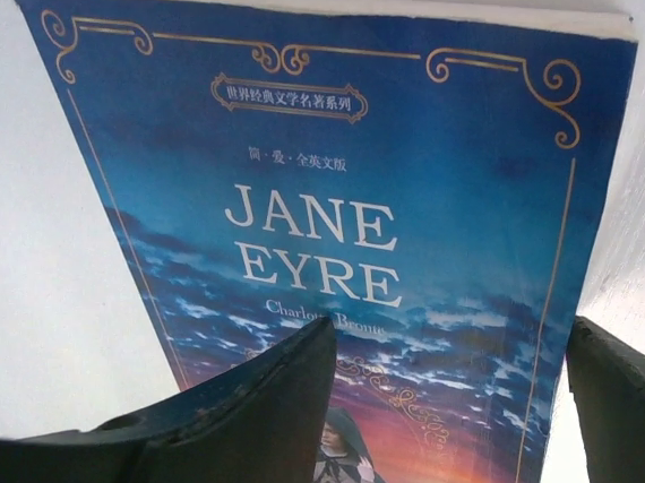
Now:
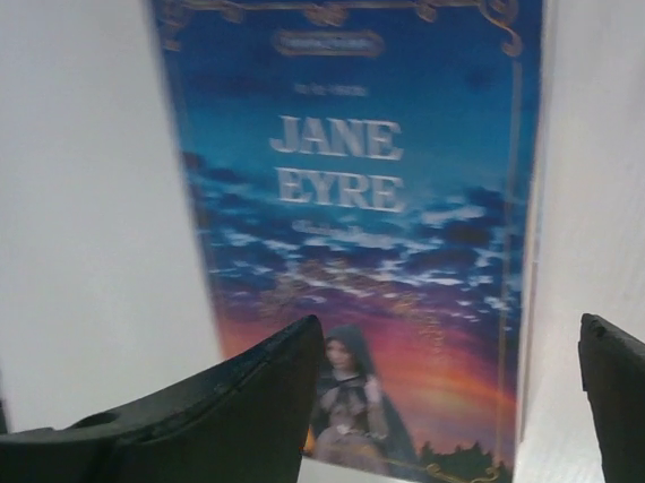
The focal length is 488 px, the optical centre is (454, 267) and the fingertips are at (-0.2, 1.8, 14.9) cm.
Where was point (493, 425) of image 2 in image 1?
out of view
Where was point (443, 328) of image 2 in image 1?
[448, 428]
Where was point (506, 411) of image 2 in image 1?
out of view
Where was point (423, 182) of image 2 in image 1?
[428, 279]
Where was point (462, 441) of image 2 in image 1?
out of view
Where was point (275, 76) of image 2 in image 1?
[215, 132]
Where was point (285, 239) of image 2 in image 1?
[254, 317]
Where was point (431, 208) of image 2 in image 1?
[439, 308]
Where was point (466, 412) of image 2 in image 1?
out of view
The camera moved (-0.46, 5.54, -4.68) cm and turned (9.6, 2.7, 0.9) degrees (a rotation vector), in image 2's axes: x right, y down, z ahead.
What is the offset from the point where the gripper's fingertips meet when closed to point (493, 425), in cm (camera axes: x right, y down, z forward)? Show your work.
In image 1: out of view, so can't triangulate
Depth by eye ≈ 20.9 cm
Right of the camera = (x - centre x) × depth / focal length = (493 - 454) × 20.9 / 488 = 1.7 cm
Down from the camera = (y - centre y) × depth / focal length = (425 - 267) × 20.9 / 488 = 6.8 cm
Offset = (right, down, depth) - fingertips = (1.7, 6.8, 20.9) - (-0.2, 1.8, 14.9) = (1.9, 5.0, 6.0) cm
Between the fingers? no
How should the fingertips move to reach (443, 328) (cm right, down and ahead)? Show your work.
In image 1: (448, 428)
Lens distortion: small
Without the rotation = (448, 428) rotated by (-9.6, -2.7, -0.9) degrees = (427, 526)
Parallax in y = 526 - 328 = 198 px
Pixels from centre = 526 - 267 = 259 px
Depth = (focal length × move down - pixels from centre × move ahead) / parallax = (488 × 5.54 - 259 × (-4.68)) / 198 = (2703.52 - (-1212.12)) / 198 = 3915.64 / 198 = 19.8 cm
Right of the camera = (x - centre x) × depth / focal length = (443 - 454) × 19.8 / 488 = -0.4 cm
Down from the camera = (y - centre y) × depth / focal length = (328 - 267) × 19.8 / 488 = 2.5 cm
Offset = (right, down, depth) - fingertips = (-0.4, 2.5, 19.8) - (-0.2, 1.8, 14.9) = (-0.2, 0.7, 4.9) cm
Between the fingers? no
